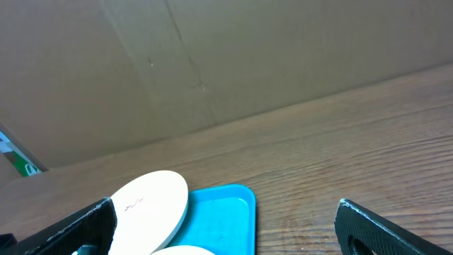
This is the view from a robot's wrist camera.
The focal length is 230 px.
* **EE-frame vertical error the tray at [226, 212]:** down: 19.2 centimeters
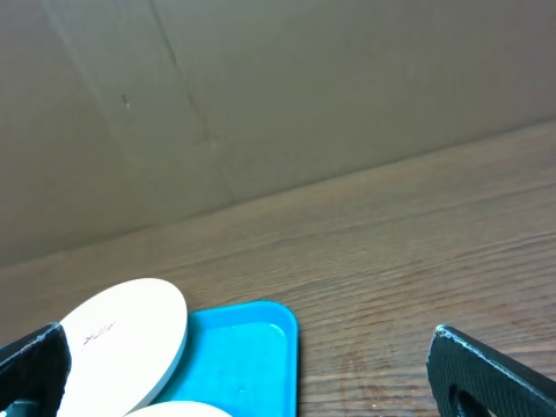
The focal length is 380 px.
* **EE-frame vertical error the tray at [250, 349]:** down: 19.2 centimeters
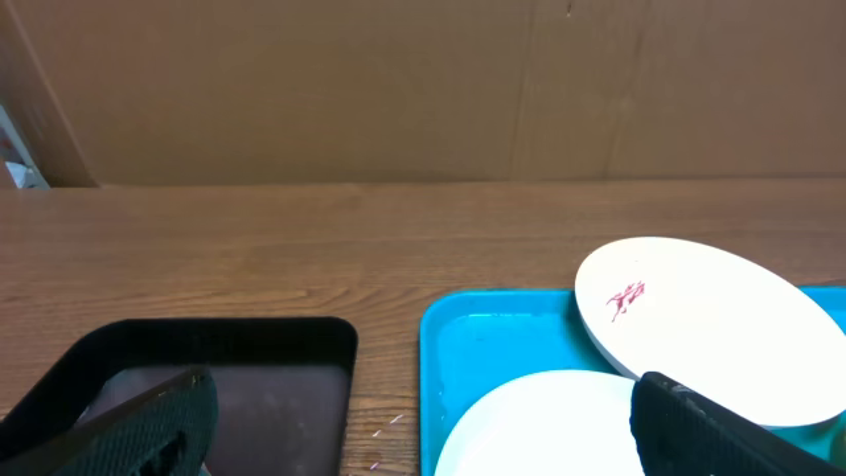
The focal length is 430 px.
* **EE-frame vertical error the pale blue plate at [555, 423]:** down: 14.8 centimeters
